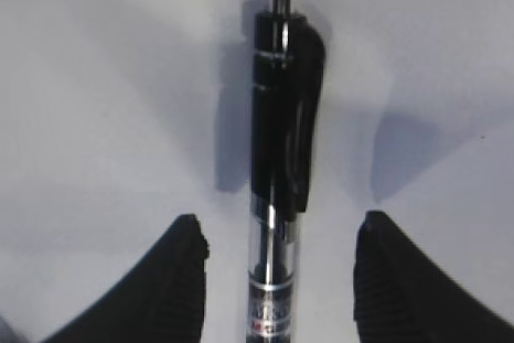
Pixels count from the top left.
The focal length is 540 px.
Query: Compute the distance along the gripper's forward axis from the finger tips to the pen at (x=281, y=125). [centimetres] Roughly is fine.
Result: 1
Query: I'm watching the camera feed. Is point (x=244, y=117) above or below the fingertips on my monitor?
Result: above
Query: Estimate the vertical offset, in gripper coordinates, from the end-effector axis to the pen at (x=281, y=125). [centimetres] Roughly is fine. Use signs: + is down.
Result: -2
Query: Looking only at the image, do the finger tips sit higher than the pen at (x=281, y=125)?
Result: no
